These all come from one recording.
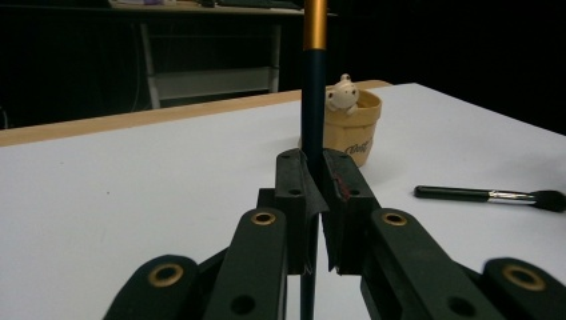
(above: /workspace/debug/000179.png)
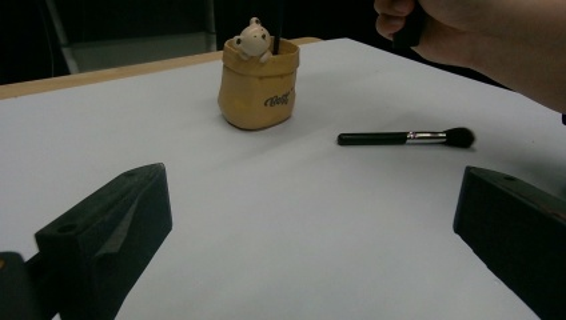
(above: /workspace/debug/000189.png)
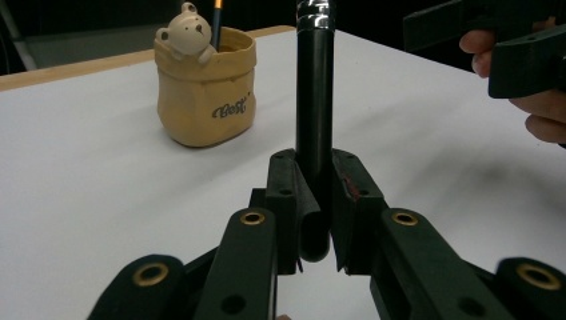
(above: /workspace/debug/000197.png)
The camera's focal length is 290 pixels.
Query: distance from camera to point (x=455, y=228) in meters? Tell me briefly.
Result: Point (x=455, y=228) sits 0.197 m from the camera.
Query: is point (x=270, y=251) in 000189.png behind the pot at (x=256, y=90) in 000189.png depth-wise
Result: No
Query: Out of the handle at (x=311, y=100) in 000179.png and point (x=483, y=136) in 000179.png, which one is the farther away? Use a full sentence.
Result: Between the handle at (x=311, y=100) in 000179.png and point (x=483, y=136) in 000179.png, the greater distance from the camera belongs to point (x=483, y=136) in 000179.png.
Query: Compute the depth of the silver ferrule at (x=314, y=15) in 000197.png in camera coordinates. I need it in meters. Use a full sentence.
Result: The camera sees the silver ferrule at (x=314, y=15) in 000197.png at a depth of 0.081 m.
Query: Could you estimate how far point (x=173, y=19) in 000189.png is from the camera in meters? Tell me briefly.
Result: The scene depth at point (x=173, y=19) in 000189.png is 1.593 m.
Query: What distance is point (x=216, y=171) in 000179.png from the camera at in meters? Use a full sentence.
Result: The distance between the lens and point (x=216, y=171) in 000179.png is 0.311 m.
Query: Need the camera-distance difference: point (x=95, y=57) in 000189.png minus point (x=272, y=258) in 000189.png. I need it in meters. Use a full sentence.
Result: Subtracting the depth of point (x=272, y=258) in 000189.png from that of point (x=95, y=57) in 000189.png gives 1.256 m.
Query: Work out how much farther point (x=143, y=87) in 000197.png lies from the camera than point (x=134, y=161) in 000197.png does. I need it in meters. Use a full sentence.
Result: How much farther point (x=143, y=87) in 000197.png is than point (x=134, y=161) in 000197.png from the camera: 0.098 m.
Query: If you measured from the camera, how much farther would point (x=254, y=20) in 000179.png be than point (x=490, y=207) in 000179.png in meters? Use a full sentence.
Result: Subtracting the depth of point (x=490, y=207) in 000179.png from that of point (x=254, y=20) in 000179.png gives 0.895 m.
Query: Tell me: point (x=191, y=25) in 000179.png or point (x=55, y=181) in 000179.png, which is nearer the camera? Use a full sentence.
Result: Between point (x=191, y=25) in 000179.png and point (x=55, y=181) in 000179.png, the one closer to the camera is point (x=55, y=181) in 000179.png.
